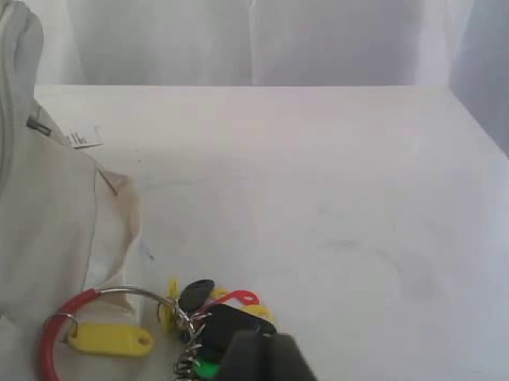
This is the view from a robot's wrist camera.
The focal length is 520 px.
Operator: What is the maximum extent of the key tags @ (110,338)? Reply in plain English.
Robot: The estimated length of the key tags @ (110,338) is 2.0 inches.
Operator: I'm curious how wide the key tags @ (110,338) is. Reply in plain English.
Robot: The width of the key tags @ (110,338) is 0.8 inches.
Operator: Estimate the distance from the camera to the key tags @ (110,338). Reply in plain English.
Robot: The key tags @ (110,338) sit 12.6 inches from the camera.
